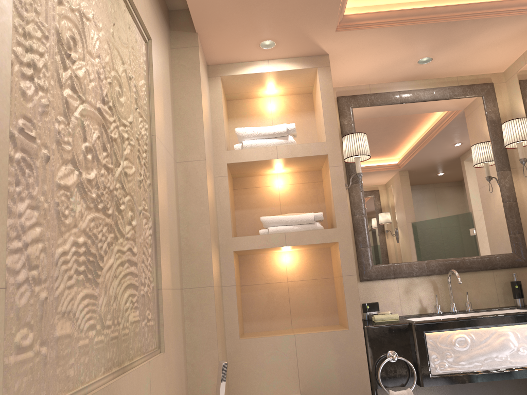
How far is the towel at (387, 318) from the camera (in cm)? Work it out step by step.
Edges: (371, 318), (399, 317)
Actual span ~ 16.4 cm
Span in pixels = sqrt((399 - 371)**2 + (318 - 317)**2) = 28 px
Focal length ~ 460 px
Distance = focal length * actual span / span in pixels = 460 * 16.4 / 28 = 269.4 cm
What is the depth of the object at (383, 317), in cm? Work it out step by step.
Edges: (371, 318), (394, 316)
Actual span ~ 14.4 cm
Span in pixels = sqrt((394 - 371)**2 + (318 - 316)**2) = 23 px
Distance = focal length * actual span / span in pixels = 460 * 14.4 / 23 = 288.0 cm
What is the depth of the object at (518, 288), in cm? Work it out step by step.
Edges: (514, 273), (520, 307)
Actual span ~ 22.5 cm
Span in pixels = sqrt((520 - 514)**2 + (307 - 273)**2) = 35 px
Distance = focal length * actual span / span in pixels = 460 * 22.5 / 35 = 295.7 cm
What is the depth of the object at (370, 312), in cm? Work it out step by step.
Edges: (370, 302), (370, 320)
Actual span ~ 11.5 cm
Span in pixels = 320 - 302 = 18 px
Distance = focal length * actual span / span in pixels = 460 * 11.5 / 18 = 293.9 cm
